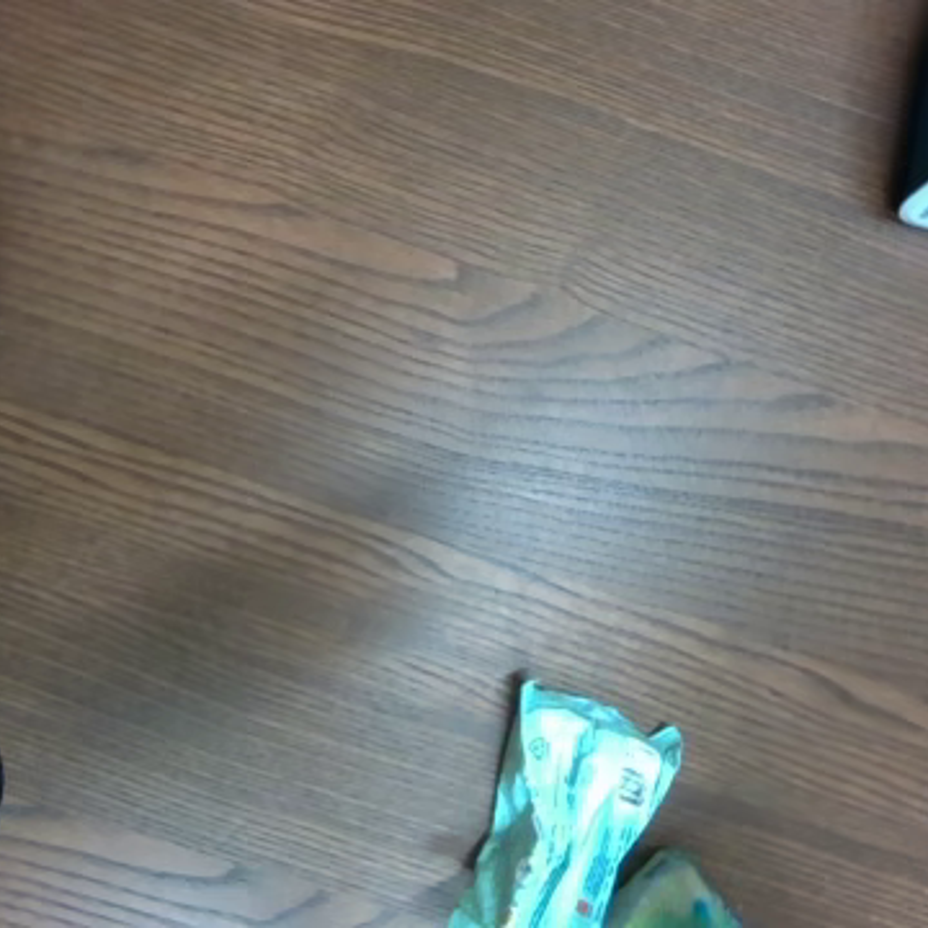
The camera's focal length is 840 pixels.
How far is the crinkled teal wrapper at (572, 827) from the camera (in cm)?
34.8
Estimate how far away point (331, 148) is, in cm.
37.5
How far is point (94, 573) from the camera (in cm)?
36.4
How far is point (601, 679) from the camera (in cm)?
38.0
